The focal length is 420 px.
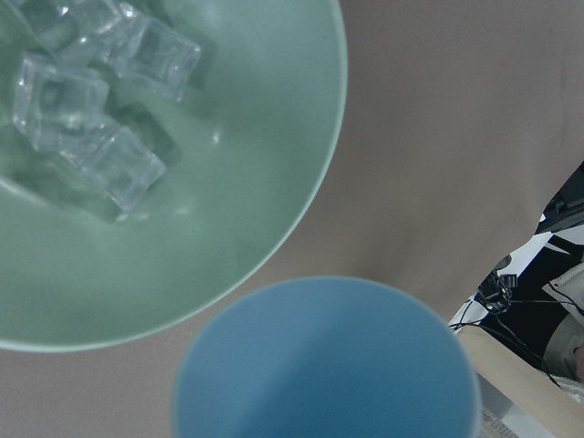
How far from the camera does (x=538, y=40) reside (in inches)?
12.82

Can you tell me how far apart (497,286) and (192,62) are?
1.985 ft

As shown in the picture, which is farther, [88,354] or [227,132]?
[88,354]

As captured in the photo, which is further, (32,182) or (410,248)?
(410,248)

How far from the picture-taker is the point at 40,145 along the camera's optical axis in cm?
14.3

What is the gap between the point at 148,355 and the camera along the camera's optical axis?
24.1 centimetres

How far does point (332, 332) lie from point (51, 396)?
15.6 cm

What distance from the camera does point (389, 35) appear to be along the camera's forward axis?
0.733ft

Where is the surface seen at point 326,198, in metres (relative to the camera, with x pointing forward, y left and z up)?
(0.266, -0.021, 0.014)

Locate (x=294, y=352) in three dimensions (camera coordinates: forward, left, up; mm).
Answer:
(146, -1, -45)

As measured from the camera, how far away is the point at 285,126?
0.535 feet

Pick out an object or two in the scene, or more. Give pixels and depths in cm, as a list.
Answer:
- bowl [255, 164]: 17.3 cm
- cup [329, 365]: 14.7 cm

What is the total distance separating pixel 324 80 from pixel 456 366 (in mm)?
107

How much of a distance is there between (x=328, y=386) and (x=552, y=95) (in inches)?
15.12

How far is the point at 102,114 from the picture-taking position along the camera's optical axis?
15.0 centimetres

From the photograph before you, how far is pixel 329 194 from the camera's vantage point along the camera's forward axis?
266 millimetres

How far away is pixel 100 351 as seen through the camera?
0.710 feet

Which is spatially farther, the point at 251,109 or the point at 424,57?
the point at 424,57
